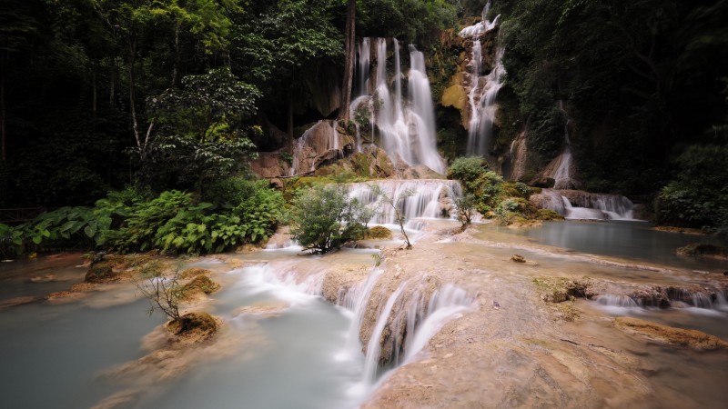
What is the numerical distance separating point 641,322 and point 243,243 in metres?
8.67

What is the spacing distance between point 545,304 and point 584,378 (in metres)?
1.31

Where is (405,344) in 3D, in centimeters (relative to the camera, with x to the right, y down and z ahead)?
(45, 151, 330)

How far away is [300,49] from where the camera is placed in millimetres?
16078

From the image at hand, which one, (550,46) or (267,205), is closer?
(267,205)

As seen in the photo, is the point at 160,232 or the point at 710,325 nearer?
the point at 710,325

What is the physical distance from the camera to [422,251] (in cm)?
554

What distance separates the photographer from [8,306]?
5121 mm

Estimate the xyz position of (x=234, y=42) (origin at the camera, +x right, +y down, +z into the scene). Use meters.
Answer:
(-6.51, -8.15, 15.32)

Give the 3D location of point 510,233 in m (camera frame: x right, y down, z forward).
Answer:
(4.12, 0.80, 8.56)

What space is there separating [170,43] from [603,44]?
18.4 meters

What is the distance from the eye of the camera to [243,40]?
50.7 ft

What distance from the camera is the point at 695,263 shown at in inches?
214

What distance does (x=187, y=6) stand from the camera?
12.0m

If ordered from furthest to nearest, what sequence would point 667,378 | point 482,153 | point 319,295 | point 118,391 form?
point 482,153
point 319,295
point 118,391
point 667,378

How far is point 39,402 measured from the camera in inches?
117

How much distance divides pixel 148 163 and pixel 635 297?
38.8 feet

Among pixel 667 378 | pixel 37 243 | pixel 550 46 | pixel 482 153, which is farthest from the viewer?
pixel 482 153

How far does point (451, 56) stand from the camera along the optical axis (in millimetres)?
24625

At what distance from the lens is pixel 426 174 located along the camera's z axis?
66.2ft

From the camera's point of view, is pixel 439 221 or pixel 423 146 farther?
pixel 423 146

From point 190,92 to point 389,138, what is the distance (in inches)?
589

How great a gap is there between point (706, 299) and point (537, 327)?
8.71 feet
